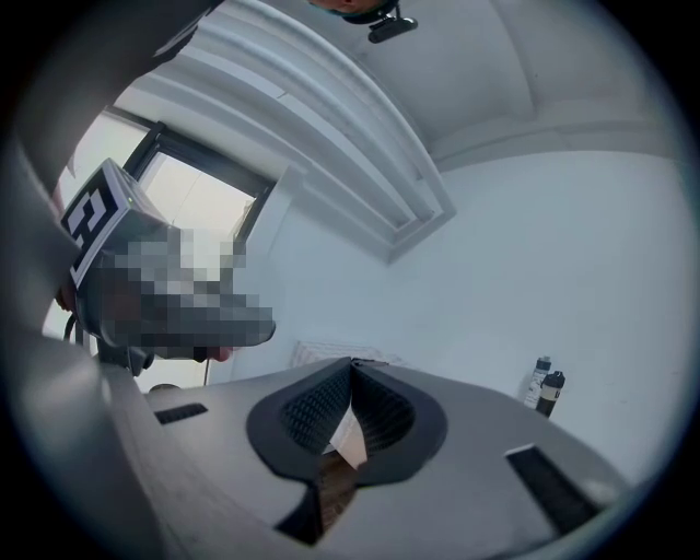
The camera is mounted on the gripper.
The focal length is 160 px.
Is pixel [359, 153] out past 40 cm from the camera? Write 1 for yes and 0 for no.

1

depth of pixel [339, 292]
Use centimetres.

Approximately 110.4 cm.

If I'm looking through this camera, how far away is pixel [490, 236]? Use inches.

Approximately 33.3 in.

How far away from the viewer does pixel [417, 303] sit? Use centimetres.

Approximately 110.1 cm.

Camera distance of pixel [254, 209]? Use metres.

Approximately 0.918 m.

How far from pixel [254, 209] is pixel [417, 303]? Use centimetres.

Approximately 125.2 cm.

